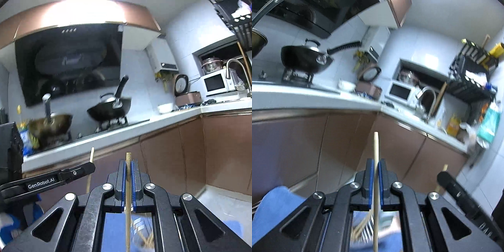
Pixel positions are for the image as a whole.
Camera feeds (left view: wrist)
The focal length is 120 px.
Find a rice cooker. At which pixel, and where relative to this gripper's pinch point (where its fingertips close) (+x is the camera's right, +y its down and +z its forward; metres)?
(186,96), offset (0.655, -0.373, 1.054)

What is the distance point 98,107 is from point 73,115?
398 millimetres

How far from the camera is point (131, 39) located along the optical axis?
100.5 cm

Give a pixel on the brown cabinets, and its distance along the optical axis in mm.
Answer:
[222,151], 671 mm

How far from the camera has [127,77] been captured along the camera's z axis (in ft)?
1.716

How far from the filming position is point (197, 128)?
0.764 metres

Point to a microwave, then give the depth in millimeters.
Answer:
(218, 82), 949 millimeters

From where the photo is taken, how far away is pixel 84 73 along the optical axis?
2.947 feet

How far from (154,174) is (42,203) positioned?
23.07 inches

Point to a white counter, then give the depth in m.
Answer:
(125, 132), 0.519 m

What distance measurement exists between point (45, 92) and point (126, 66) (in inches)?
34.36

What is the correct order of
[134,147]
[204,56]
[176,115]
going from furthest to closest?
[204,56] > [176,115] > [134,147]

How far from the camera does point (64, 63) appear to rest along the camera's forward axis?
64.8cm

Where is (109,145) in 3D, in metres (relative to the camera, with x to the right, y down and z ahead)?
(-0.067, 0.078, 0.491)

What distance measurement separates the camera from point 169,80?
136.4 cm

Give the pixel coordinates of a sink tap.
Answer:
(246, 74)

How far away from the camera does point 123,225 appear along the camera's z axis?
340mm

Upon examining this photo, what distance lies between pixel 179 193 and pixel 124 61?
1.353 m

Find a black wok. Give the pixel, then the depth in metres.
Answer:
[111,110], 0.702 metres

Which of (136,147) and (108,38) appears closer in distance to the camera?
(136,147)

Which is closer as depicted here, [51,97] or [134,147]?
[134,147]

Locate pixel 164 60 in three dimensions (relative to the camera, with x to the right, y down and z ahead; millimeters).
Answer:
(462, -802, 1241)

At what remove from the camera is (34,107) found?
2.643 ft
